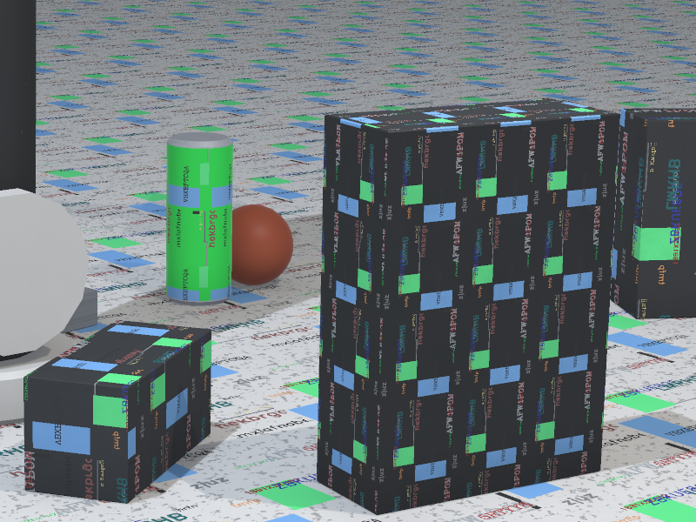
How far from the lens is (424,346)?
1141mm

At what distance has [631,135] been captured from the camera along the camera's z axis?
5.262ft

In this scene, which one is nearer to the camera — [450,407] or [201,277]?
[450,407]

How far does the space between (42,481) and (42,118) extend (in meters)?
1.401

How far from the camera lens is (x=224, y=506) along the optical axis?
3.792 ft

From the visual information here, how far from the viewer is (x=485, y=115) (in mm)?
1164

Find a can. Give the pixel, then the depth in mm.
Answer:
(198, 217), 1591 mm

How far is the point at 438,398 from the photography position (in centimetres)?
115.4

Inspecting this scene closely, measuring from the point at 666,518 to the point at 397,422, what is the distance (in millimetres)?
166

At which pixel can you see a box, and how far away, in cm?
[117, 411], 114.5 cm

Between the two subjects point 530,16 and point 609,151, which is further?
point 530,16

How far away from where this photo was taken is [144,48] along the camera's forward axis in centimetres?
325.0

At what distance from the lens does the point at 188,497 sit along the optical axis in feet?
3.839

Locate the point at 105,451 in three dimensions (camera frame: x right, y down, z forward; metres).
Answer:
(-0.140, 0.110, 1.153)

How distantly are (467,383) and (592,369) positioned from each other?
0.306 feet

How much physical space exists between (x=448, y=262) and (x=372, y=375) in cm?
7.7

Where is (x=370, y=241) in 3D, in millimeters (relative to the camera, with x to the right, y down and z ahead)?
(12, -11, 1124)

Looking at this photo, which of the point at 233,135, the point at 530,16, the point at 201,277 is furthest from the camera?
the point at 530,16

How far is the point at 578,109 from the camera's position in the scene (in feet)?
3.924
